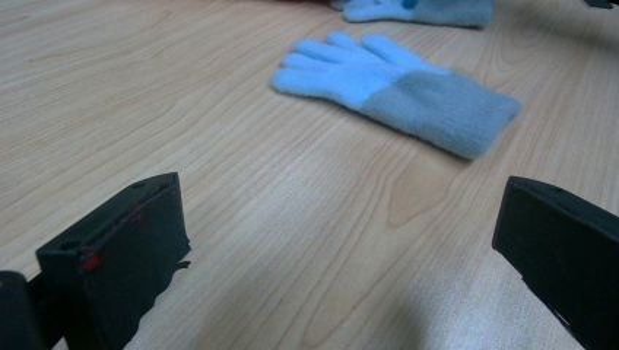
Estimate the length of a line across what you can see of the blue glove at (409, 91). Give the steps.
Physical size ≈ 13.0 cm
Edge pixels: (292, 49), (505, 126)
Size in pixels = √((505 − 292)² + (126 − 49)²) = 226 px
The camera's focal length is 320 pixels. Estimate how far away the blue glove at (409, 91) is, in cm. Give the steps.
Distance = focal length × physical size / size in pixels = 320 × 13.0 / 226 = 18.4 cm
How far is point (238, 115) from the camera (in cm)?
16.8
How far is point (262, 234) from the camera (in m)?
0.125
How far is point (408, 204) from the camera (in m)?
0.138
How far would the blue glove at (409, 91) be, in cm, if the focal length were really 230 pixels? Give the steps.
Distance = focal length × physical size / size in pixels = 230 × 13.0 / 226 = 13.2 cm
